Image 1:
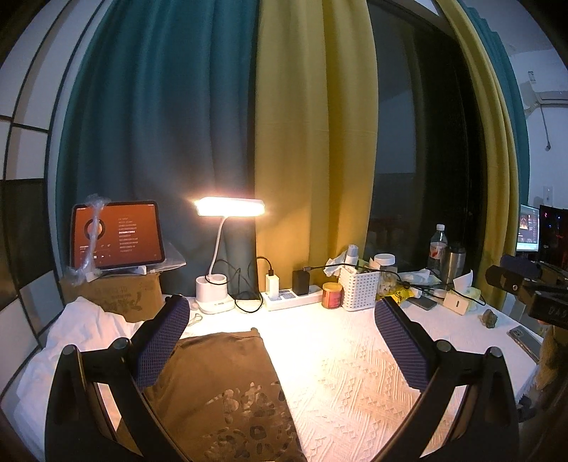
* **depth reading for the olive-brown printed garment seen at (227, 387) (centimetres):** 27.7
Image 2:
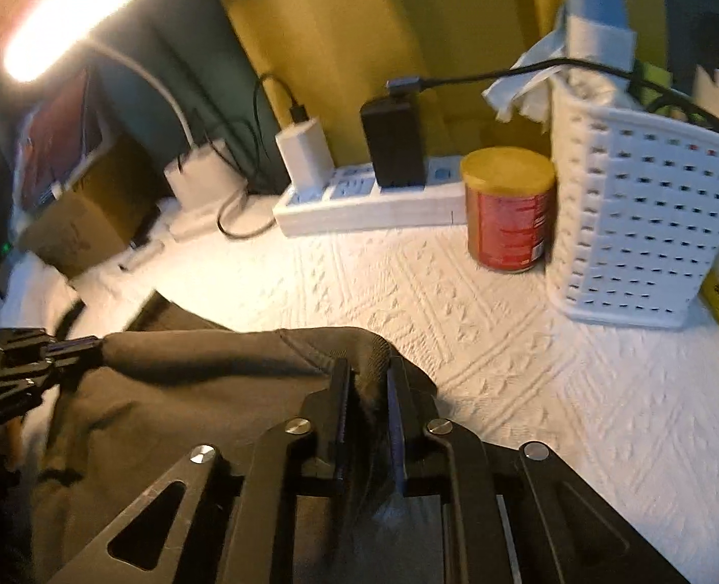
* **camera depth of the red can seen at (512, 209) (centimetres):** 14.6
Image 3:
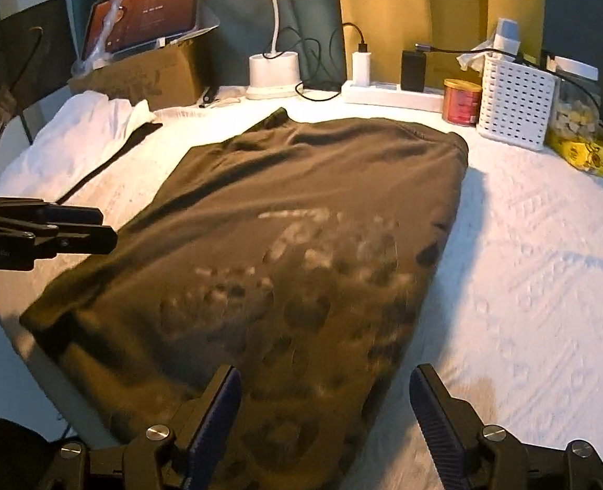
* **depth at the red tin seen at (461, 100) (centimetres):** 37.3
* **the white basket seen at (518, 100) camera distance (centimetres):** 30.8
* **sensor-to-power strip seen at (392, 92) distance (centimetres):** 44.4
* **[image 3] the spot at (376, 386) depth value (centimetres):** 12.4
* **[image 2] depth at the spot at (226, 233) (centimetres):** 29.0
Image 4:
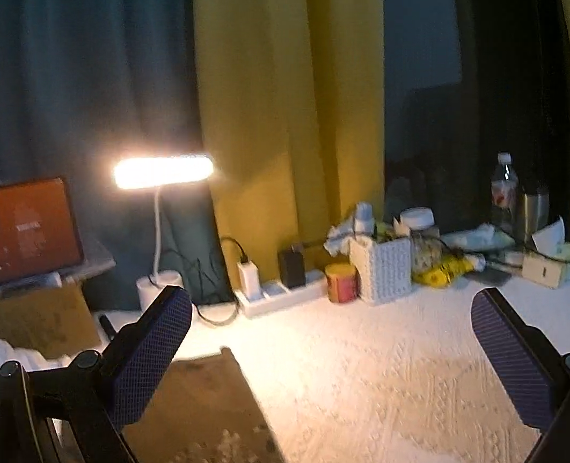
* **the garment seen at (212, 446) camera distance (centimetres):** 29.2
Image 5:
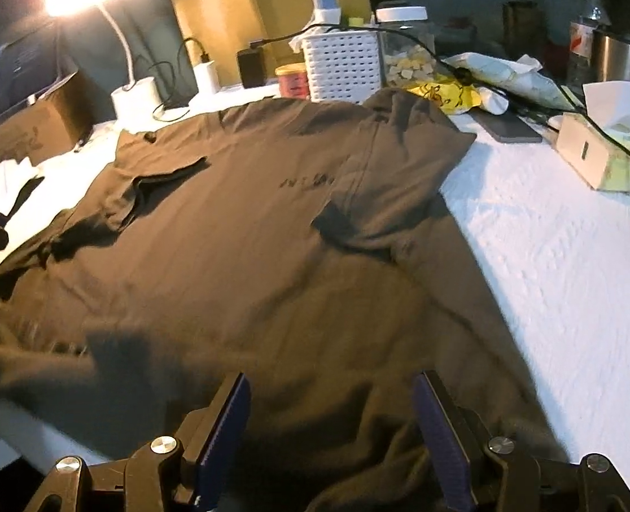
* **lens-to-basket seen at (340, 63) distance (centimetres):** 39.4
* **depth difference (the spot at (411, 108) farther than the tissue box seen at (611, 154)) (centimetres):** 14.4
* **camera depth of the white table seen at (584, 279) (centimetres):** 18.3
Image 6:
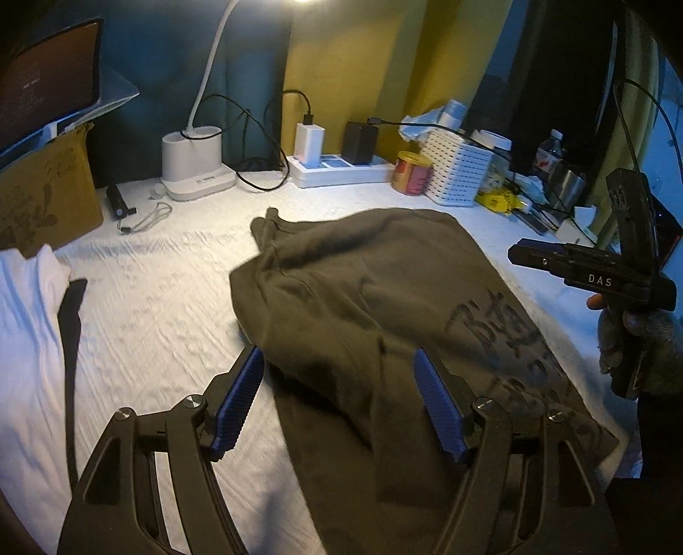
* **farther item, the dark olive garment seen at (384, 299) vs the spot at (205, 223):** spot at (205, 223)
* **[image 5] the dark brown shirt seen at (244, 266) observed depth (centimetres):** 23.7
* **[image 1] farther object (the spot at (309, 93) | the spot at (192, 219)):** spot at (192, 219)
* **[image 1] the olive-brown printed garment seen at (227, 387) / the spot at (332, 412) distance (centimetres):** 17.1
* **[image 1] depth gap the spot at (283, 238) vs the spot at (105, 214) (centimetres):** 19.8
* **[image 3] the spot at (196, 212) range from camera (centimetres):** 22.9
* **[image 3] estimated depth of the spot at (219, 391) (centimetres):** 9.1
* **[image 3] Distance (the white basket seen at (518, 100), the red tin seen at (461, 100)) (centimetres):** 8.3
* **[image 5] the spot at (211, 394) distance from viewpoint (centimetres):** 13.1
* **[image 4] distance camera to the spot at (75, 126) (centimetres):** 45.3
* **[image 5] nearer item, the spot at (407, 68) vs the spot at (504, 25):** spot at (407, 68)
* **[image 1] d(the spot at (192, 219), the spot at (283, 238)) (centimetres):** 24.9
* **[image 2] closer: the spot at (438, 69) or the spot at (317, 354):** spot at (317, 354)
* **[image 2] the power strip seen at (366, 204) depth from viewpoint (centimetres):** 22.6
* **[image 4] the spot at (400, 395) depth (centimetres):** 35.5
